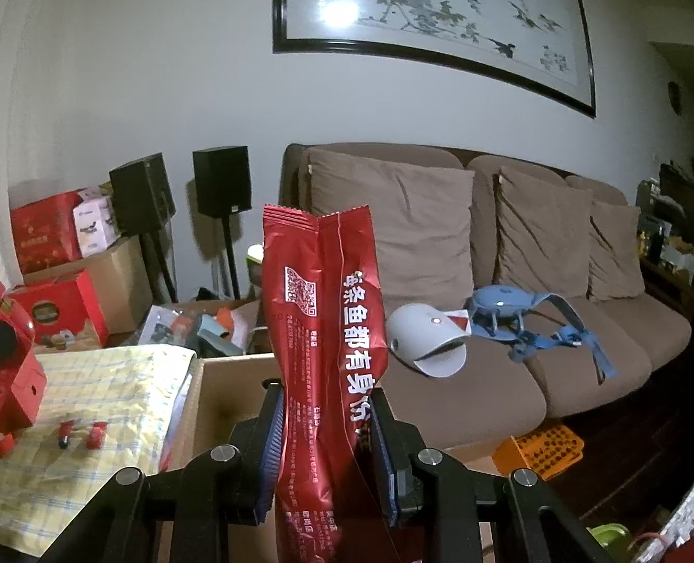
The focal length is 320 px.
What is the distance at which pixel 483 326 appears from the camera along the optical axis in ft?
2.871

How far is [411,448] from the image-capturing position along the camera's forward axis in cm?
8.1

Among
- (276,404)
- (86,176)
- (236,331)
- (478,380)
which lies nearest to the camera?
(276,404)

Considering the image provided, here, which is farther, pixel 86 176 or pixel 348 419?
pixel 86 176

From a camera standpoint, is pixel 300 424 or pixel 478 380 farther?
pixel 478 380

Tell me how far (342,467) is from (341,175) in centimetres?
91.9

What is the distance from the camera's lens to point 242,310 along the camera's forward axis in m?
0.893

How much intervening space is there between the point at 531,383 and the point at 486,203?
25.93 inches

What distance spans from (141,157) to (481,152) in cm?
134.3

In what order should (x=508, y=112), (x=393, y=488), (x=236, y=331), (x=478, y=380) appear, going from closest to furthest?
1. (x=393, y=488)
2. (x=478, y=380)
3. (x=236, y=331)
4. (x=508, y=112)

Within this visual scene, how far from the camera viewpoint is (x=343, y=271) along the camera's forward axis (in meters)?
0.153

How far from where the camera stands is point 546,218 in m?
1.049

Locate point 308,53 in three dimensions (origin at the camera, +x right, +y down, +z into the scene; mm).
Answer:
(-124, -850, 967)

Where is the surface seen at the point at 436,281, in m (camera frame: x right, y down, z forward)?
(0.269, -0.004, 0.944)

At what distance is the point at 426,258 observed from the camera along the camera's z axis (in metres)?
0.945

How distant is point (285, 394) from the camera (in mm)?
109

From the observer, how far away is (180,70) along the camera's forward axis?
88.5 cm

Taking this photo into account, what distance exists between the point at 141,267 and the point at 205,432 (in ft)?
2.686

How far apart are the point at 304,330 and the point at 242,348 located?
0.726 m

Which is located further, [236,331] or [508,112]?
[508,112]

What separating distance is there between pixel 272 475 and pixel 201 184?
1051 millimetres

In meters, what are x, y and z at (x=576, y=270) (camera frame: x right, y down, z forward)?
(0.941, -0.068, 1.078)

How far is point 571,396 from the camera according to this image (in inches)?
25.70
